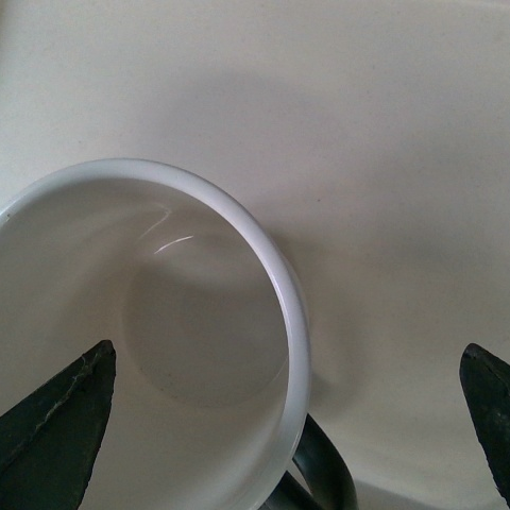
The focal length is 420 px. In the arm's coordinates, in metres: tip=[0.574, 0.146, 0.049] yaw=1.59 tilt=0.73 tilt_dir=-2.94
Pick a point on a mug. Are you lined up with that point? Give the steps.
Mug: pixel (226, 411)
Where the gripper would land if lowered straight down: (287, 354)
Error right in the image ≈ -0.030 m
Error up in the image ≈ -0.025 m
Image right, in the arm's axes = (cos(yaw), sin(yaw)) = (cos(1.59), sin(1.59)) = (-0.019, 1.000)
Image up, in the arm's axes = (-sin(yaw), cos(yaw)) = (-1.000, -0.019)
Move = error right × image right + error up × image up = -0.030 × (-0.019, 1.000) + (-0.025) × (-1.000, -0.019) = (0.026, -0.030) m
New position = tip + move = (0.574, 0.146) + (0.026, -0.030) = (0.600, 0.116) m
Distance to move = √(0.026² + (-0.030)²) = 0.040 m
Lined up (within 0.02 m)? 0.040 ≥ 0.02, so no
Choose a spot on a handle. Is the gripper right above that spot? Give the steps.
Handle: pixel (288, 493)
Where the gripper would land if lowered straight down: (287, 354)
Error right in the image ≈ -0.001 m
Error up in the image ≈ -0.034 m
Image right, in the arm's axes = (cos(yaw), sin(yaw)) = (cos(1.59), sin(1.59)) = (-0.019, 1.000)
Image up, in the arm's axes = (-sin(yaw), cos(yaw)) = (-1.000, -0.019)
Move = error right × image right + error up × image up = -0.001 × (-0.019, 1.000) + (-0.034) × (-1.000, -0.019) = (0.034, 0.000) m
New position = tip + move = (0.574, 0.146) + (0.034, 0.000) = (0.608, 0.146) m
Distance to move = √(0.034² + 0.000²) = 0.034 m
Lined up (within 0.02 m)? 0.034 ≥ 0.02, so no
